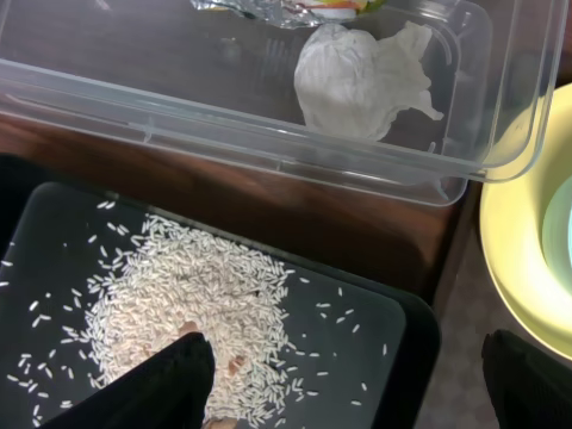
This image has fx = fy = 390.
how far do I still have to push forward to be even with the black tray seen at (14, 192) Estimated 5.5 inches.
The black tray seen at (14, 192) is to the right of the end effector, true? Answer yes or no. no
